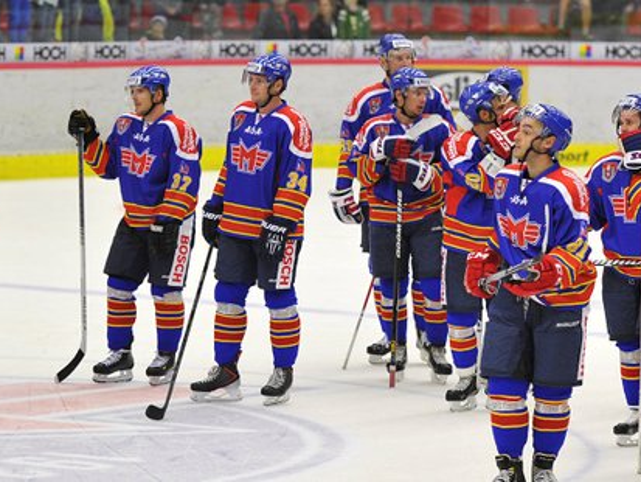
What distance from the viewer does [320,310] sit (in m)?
20.7

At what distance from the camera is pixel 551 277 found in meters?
11.9

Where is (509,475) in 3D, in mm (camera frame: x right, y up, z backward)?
(654, -806, -12392)

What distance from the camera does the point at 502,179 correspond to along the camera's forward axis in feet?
40.8

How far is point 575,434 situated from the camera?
14.8 m

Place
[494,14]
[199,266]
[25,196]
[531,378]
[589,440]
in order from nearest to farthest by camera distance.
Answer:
[531,378] < [589,440] < [199,266] < [25,196] < [494,14]

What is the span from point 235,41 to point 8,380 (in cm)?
1844

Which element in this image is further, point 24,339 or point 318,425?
point 24,339

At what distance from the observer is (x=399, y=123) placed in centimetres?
1675

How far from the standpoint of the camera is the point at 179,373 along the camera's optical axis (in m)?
17.2

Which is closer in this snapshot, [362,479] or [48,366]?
[362,479]

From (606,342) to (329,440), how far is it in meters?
4.58

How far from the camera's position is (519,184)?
40.2ft

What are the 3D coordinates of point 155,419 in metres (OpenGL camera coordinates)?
(-0.69, -0.75, -15.11)

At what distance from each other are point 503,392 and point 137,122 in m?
4.78

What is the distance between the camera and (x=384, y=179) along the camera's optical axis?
17.0 metres

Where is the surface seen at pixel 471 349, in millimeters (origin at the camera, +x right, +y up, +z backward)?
(676, -484, -16111)

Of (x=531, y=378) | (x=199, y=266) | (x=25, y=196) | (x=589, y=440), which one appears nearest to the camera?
(x=531, y=378)

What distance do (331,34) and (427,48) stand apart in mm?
1024

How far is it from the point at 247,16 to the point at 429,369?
58.7ft

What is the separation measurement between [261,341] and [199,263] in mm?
5411

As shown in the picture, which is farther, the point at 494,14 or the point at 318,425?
the point at 494,14

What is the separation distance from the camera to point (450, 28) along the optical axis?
36.3m
